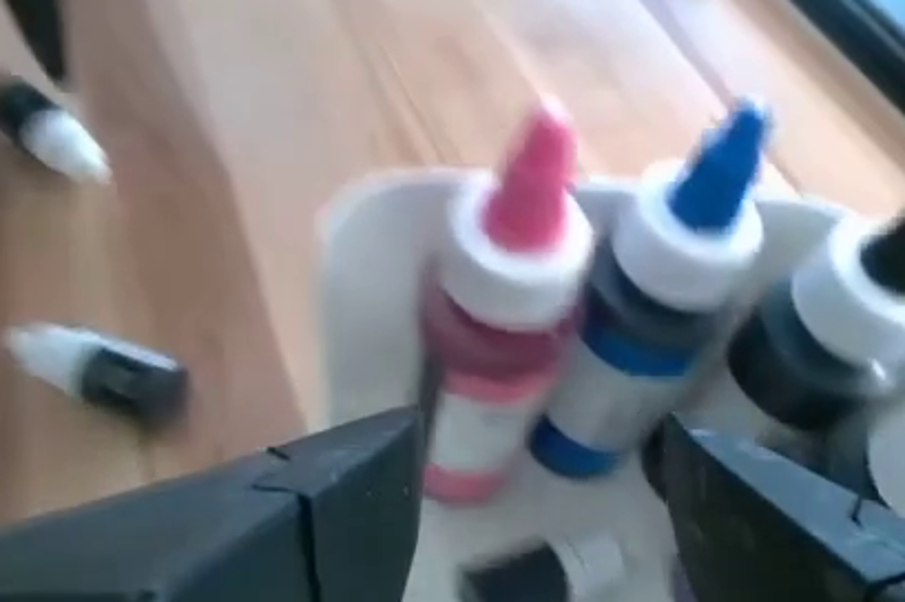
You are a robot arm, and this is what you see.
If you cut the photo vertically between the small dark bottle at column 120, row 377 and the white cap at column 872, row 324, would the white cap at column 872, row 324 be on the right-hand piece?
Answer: yes
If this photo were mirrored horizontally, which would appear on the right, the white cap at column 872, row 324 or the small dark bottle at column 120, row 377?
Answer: the small dark bottle
